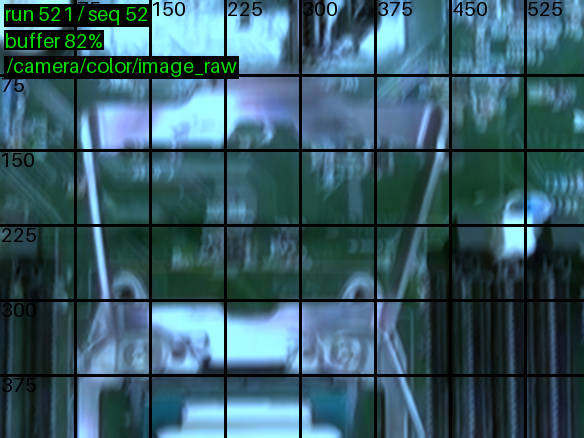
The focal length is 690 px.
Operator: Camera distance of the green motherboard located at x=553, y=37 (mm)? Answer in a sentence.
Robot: I'd say 178 millimeters.
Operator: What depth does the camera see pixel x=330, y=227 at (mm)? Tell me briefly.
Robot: Roughly 166 millimeters.
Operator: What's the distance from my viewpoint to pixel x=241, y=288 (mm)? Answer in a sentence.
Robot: The depth is 162 millimeters.
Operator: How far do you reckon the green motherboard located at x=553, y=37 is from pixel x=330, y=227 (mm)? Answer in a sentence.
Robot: It's about 74 millimeters.
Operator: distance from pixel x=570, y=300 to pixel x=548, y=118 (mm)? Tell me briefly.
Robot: Close to 44 millimeters.
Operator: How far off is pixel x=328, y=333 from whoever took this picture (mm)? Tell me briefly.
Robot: 160 millimeters.
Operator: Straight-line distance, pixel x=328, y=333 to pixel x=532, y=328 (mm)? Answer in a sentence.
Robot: That's roughly 48 millimeters.
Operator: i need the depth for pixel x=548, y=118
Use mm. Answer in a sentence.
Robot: It's about 176 millimeters away.
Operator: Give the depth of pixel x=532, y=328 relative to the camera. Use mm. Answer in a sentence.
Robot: I'd estimate 168 millimeters.
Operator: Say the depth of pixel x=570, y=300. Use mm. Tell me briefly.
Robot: Around 168 millimeters.
